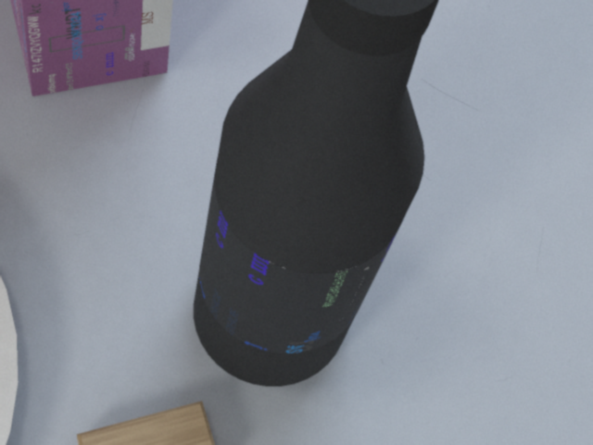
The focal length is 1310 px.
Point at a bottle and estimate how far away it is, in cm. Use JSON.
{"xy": [310, 190], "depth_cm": 35.4}
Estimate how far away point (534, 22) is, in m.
0.576
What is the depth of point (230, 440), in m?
0.483
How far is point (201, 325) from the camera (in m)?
0.484
